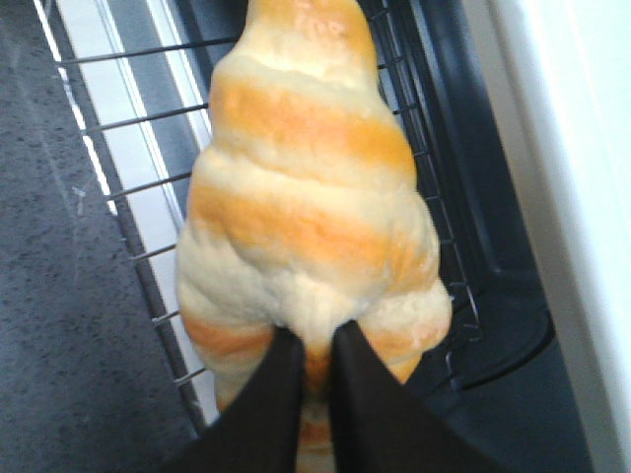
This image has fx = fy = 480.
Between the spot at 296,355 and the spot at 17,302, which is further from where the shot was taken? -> spot at 17,302
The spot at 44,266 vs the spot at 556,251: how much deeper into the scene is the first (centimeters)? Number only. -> 10.1
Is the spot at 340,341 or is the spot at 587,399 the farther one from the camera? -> spot at 587,399
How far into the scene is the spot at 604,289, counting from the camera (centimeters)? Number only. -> 11.2
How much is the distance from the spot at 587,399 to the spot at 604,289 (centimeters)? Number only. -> 3.1
